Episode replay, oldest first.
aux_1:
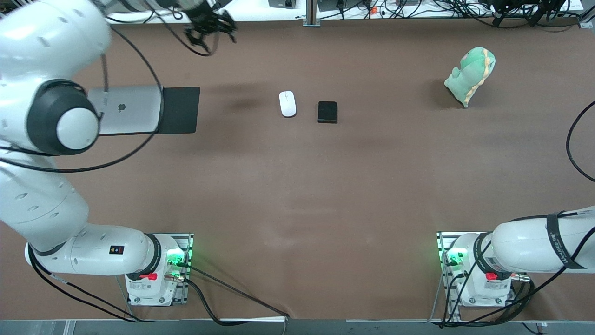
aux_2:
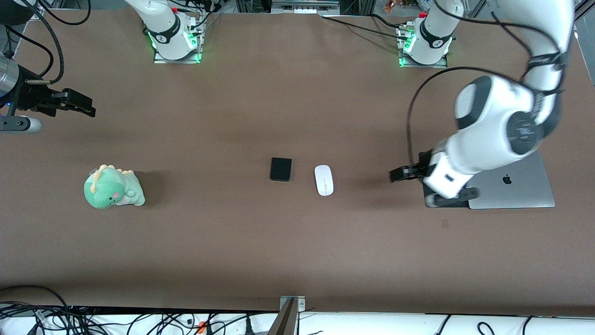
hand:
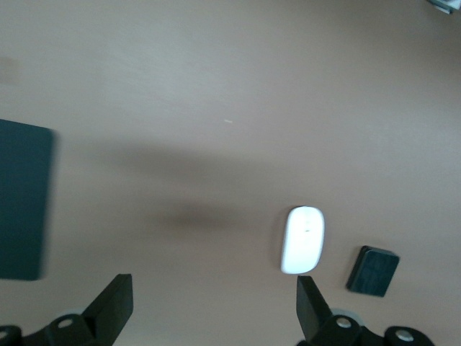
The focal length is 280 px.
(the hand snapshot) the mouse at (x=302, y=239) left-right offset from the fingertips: Right: 117 millimetres.
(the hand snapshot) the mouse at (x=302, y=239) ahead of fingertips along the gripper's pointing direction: 260 millimetres.
